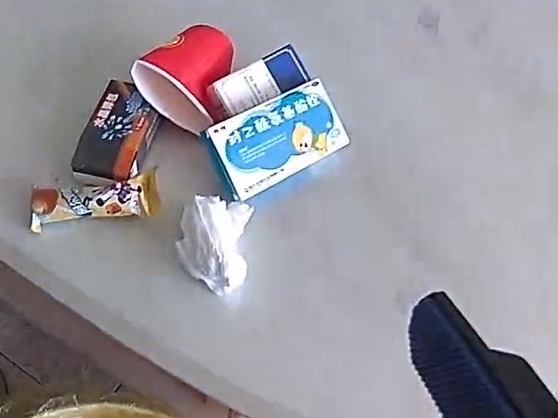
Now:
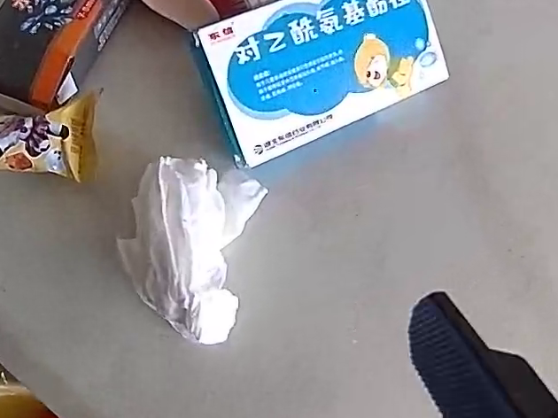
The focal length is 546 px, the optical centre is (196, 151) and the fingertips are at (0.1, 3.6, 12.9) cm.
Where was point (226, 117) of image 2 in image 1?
[226, 174]
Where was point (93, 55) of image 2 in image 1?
[145, 151]
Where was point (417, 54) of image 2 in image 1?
[328, 130]
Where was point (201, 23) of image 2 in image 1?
[206, 127]
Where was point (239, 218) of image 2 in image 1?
[241, 224]
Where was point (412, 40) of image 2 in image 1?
[324, 123]
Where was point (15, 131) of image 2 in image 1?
[110, 191]
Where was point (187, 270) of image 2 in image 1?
[220, 245]
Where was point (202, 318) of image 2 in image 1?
[229, 269]
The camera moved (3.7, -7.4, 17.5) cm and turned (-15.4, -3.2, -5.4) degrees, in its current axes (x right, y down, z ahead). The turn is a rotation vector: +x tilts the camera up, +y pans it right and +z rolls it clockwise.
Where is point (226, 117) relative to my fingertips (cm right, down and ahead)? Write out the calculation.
Match in image 1: (226, 174)
Lens distortion: small
Without the rotation = (226, 174) rotated by (15.4, 3.2, 5.4) degrees = (263, 29)
Shift in y = 29 - 117 = -88 px
Pixels from centre = 29 - 151 = -122 px
Depth = (focal length × move down - pixels from centre × move ahead) / shift = (546 × (-7.4) - (-122) × 17.5) / (-88) = (-4040.4 - (-2135)) / (-88) = -1905.4 / (-88) = 21.7 cm
Right of the camera = (x - centre x) × depth / focal length = (226 - 196) × 21.7 / 546 = 1.2 cm
Down from the camera = (y - centre y) × depth / focal length = (117 - 151) × 21.7 / 546 = -1.4 cm
Offset = (right, down, depth) - fingertips = (1.2, -1.4, 21.7) - (0.1, 3.6, 12.9) = (1.1, -5.0, 8.8) cm
Would closing now pinch that exact spot? no
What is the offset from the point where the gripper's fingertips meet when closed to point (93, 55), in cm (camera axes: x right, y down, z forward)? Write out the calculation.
Match in image 1: (145, 151)
Lens distortion: small
Without the rotation = (145, 151) rotated by (15.4, 3.2, 5.4) degrees = (182, -3)
Shift in x = 182 - 93 = 89 px
Pixels from centre = 182 - 196 = -14 px
Depth = (focal length × move right - pixels from centre × move ahead) / shift = (546 × 3.7 - (-14) × 17.5) / 89 = (2020.2 - (-245)) / 89 = 2265.2 / 89 = 25.5 cm
Right of the camera ≈ -4.9 cm
Down from the camera ≈ -4.6 cm
Offset = (right, down, depth) - fingertips = (-4.9, -4.6, 25.5) - (0.1, 3.6, 12.9) = (-5.0, -8.2, 12.6) cm
Would closing now pinch that exact spot? no
